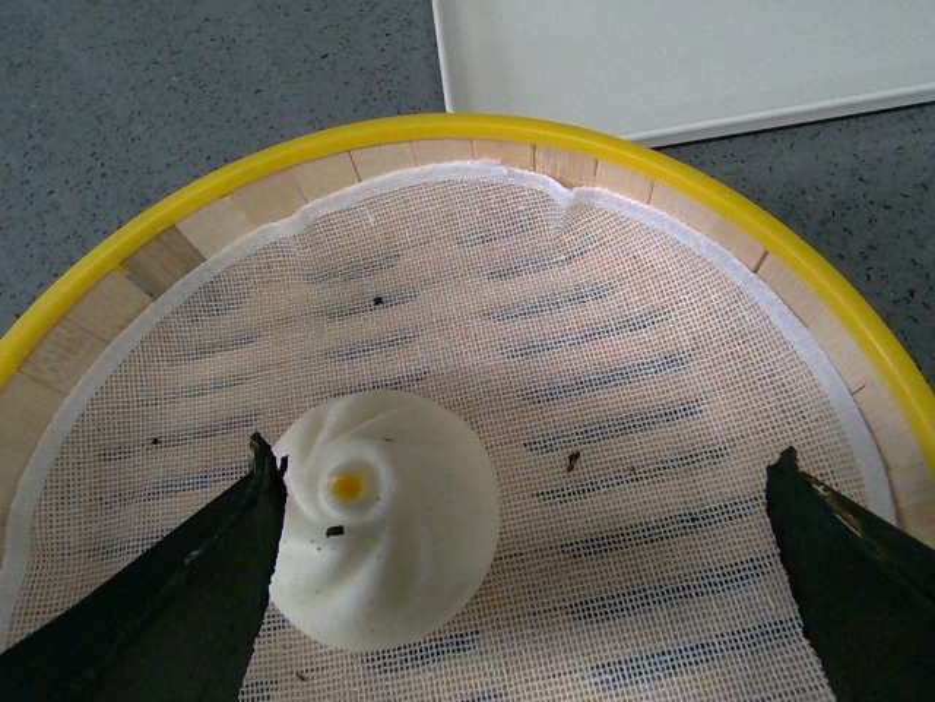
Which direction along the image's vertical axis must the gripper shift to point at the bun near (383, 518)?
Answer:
Down.
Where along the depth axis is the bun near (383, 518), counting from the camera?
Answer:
11.2 cm.
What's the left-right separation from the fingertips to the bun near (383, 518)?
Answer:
Left 2.5 cm.
